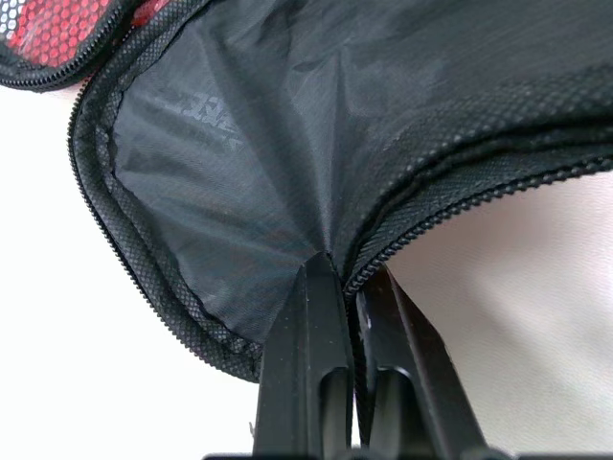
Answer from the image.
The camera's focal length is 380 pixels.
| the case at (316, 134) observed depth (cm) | 11.2 |
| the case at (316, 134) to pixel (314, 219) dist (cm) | 2.7 |
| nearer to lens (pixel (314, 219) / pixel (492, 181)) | pixel (492, 181) |
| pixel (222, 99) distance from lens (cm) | 12.1 |
